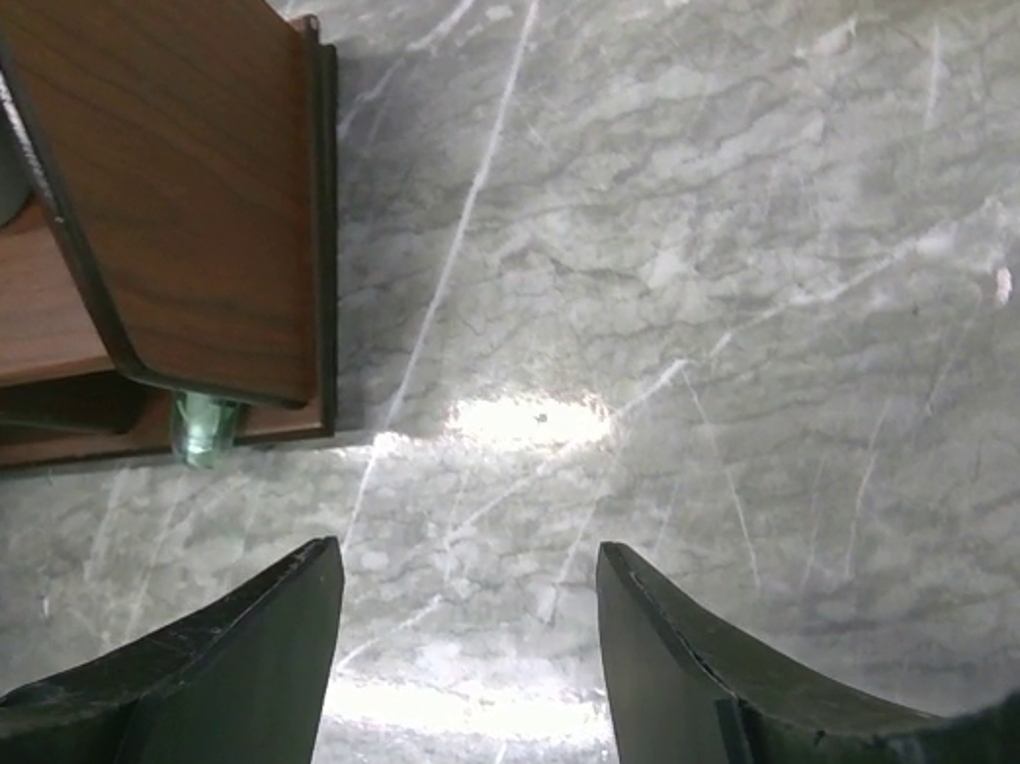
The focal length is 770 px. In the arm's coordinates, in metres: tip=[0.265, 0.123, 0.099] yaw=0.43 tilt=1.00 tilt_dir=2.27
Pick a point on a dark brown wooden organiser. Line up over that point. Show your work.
Dark brown wooden organiser: at (167, 264)
Spot straight below the gripper: (590, 546)
Offset right in the picture: about -0.090 m
Offset up in the picture: about 0.073 m
Picture right, in the arm's axes = (cos(yaw), sin(yaw)) = (cos(0.43), sin(0.43)) = (0.909, 0.417)
Picture up, in the arm's axes = (-sin(yaw), cos(yaw)) = (-0.417, 0.909)
Move = offset right * picture right + offset up * picture up = -0.090 * (0.909, 0.417) + 0.073 * (-0.417, 0.909) = (-0.112, 0.029) m
New position = tip + move = (0.265, 0.123) + (-0.112, 0.029) = (0.153, 0.152) m
Distance to move = sqrt((-0.112)^2 + 0.029^2) = 0.116 m
Lined up to begin with (within 0.02 m)? 0.116 >= 0.02, so no
